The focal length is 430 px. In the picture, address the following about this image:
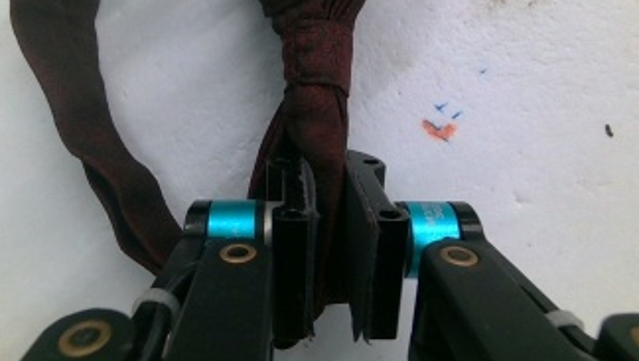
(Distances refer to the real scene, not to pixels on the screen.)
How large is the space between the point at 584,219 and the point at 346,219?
0.07 metres

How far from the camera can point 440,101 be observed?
0.404ft

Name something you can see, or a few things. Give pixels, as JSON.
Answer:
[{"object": "dark maroon bow tie", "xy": [310, 58]}]

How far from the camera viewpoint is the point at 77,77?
0.09 metres

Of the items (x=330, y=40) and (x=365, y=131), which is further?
(x=365, y=131)

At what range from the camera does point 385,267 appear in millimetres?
78

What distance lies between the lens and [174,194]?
0.11 metres

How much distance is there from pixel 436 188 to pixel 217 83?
68 millimetres

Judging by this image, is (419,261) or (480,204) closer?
(419,261)

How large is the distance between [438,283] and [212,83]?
0.08m

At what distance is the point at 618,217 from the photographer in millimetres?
123

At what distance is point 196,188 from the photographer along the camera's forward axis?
116mm

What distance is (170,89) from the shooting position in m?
0.12

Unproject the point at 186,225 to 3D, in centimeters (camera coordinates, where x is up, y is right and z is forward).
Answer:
(-0.9, -2.6, 8.1)

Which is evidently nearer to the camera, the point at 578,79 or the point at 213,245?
the point at 213,245

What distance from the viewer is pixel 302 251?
0.08 metres

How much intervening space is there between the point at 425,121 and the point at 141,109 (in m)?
0.08

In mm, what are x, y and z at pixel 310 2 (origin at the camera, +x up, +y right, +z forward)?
(38, -2, 89)
